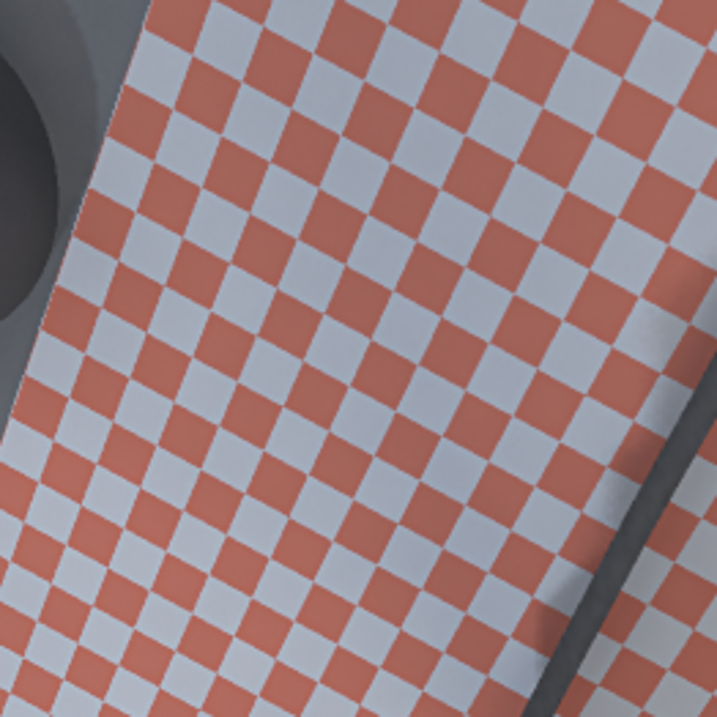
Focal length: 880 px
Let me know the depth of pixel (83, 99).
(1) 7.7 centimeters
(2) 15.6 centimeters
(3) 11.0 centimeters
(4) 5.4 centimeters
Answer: (2) 15.6 centimeters
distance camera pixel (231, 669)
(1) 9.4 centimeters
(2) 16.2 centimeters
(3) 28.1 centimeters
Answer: (2) 16.2 centimeters
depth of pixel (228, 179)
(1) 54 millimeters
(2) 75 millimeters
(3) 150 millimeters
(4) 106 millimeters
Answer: (3) 150 millimeters
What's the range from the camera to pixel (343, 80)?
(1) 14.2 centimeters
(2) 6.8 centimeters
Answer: (1) 14.2 centimeters
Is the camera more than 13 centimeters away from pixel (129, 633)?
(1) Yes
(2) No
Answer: (1) Yes
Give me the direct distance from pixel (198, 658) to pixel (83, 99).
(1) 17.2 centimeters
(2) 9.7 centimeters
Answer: (2) 9.7 centimeters
